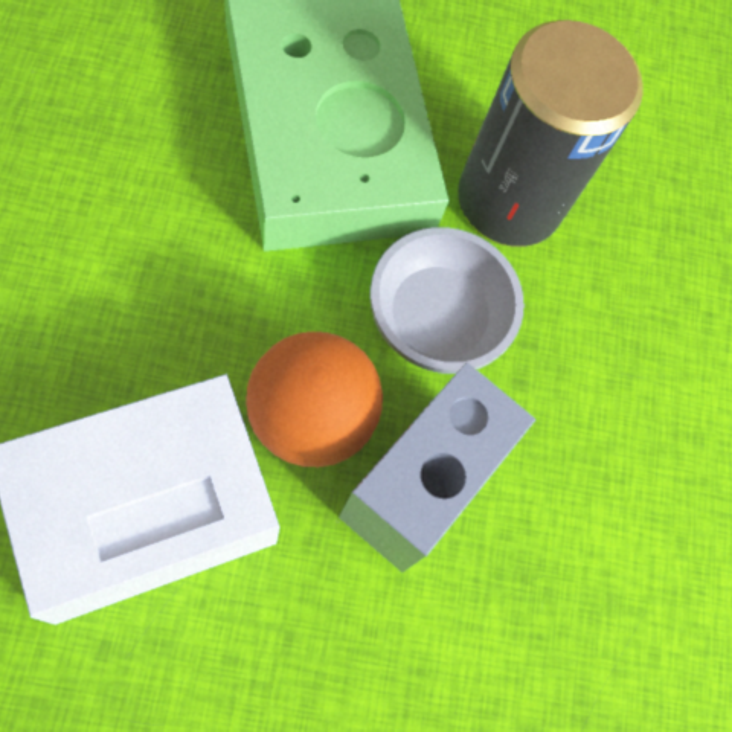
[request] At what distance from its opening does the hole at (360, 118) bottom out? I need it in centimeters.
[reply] 0.6
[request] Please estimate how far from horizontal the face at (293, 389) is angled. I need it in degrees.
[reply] 23
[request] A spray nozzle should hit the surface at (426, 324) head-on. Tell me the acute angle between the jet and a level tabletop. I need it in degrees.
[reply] 90
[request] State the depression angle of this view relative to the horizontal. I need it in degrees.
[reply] 69
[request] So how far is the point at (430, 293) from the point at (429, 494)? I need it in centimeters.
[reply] 14.0
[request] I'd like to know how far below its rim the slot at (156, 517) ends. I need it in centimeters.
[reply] 0.5
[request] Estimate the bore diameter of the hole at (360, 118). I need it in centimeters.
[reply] 5.0
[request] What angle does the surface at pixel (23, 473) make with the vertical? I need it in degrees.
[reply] 90
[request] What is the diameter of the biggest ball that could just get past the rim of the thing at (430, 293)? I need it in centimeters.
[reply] 7.5
